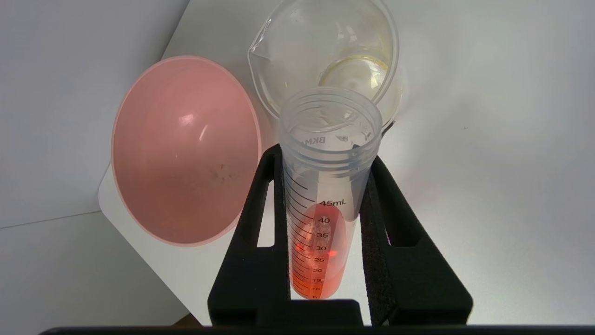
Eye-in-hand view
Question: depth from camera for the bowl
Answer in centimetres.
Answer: 30.3 centimeters.

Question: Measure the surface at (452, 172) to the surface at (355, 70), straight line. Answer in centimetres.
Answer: 11.5 centimeters.

